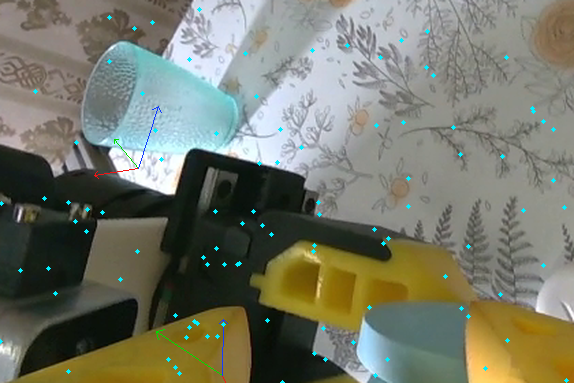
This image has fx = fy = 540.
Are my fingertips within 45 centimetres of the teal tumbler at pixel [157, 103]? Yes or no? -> Yes.
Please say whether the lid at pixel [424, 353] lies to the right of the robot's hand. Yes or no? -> Yes.
